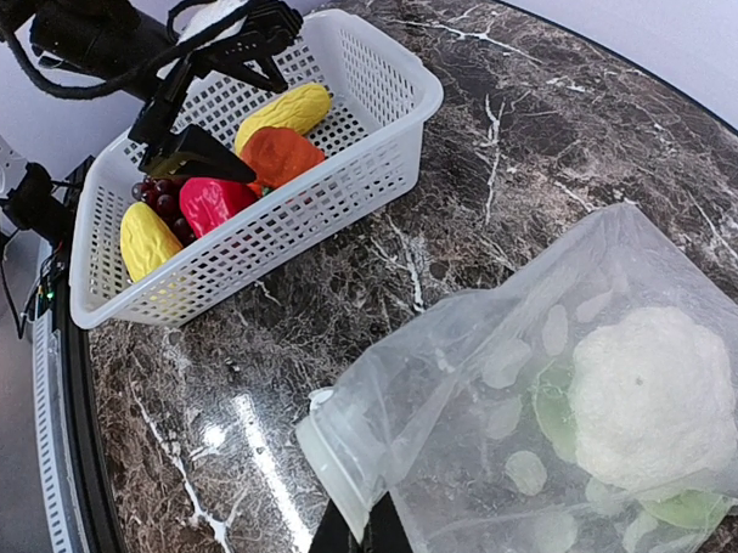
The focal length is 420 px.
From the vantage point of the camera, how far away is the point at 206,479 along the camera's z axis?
29.1 cm

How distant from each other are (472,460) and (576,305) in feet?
0.420

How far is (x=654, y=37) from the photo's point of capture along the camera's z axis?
1.093ft

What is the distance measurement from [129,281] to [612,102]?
51.6 cm

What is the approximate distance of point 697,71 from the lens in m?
0.309

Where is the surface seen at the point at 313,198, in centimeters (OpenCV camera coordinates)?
(-4.0, -5.6, 29.5)

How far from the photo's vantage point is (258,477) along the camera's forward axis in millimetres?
282

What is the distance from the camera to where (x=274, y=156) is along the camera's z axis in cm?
34.2

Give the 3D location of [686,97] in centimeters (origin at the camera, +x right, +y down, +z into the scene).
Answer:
(33.8, -19.0, 32.6)

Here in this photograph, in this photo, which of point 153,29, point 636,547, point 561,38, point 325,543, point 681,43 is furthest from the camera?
point 561,38

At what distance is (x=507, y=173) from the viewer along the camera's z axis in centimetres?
34.6

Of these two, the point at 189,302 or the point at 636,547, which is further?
the point at 189,302

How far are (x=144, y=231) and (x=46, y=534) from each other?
0.360 metres

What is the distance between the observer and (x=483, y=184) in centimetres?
34.8

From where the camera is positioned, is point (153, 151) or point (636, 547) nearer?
point (636, 547)

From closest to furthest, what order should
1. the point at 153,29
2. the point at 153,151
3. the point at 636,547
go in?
the point at 636,547
the point at 153,29
the point at 153,151

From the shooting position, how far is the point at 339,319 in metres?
0.328

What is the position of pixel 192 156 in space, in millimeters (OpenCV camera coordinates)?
(-118, -81, 255)

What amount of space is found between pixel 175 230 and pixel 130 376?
156 mm

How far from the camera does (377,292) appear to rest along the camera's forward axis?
1.080ft

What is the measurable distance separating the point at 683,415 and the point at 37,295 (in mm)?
778

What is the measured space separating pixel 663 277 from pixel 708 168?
0.465 feet

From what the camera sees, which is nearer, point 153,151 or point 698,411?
point 698,411
